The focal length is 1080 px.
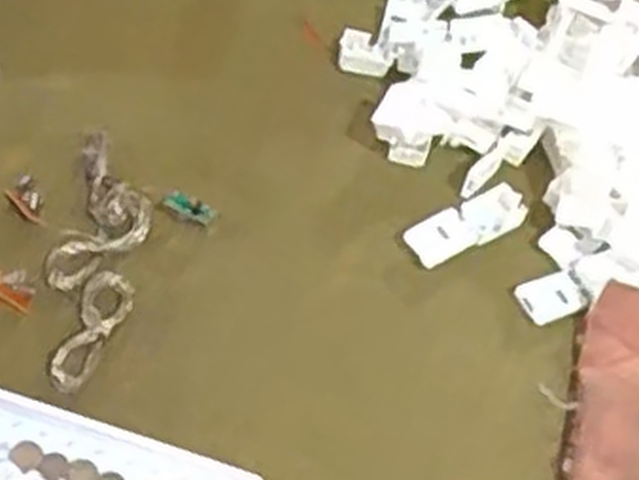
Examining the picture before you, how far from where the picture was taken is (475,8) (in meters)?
0.554

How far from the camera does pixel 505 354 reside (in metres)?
0.467

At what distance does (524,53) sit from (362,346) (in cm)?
16.9

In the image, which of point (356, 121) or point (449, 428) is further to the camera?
point (356, 121)

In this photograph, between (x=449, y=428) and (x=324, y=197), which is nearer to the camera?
(x=449, y=428)

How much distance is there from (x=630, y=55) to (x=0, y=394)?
1.069 ft

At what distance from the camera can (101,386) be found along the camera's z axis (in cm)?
43.7

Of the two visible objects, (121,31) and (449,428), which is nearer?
(449,428)

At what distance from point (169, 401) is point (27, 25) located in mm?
220

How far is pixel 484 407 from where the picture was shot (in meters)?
0.454

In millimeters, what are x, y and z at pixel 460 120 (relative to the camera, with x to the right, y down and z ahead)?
(65, -56, 514)

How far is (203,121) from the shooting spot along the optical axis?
521 millimetres

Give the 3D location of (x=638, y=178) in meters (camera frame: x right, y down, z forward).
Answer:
(0.139, -0.027, 0.494)

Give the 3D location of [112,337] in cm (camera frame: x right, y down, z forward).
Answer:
(-8.7, 4.1, 44.8)

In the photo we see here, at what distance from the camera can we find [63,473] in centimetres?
40.2

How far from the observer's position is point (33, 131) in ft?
1.647

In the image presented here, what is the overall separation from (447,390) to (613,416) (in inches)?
2.58

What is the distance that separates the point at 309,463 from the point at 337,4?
9.97 inches

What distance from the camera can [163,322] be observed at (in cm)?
45.6

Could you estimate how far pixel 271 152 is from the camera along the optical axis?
51.7cm

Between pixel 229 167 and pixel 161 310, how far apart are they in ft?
0.277
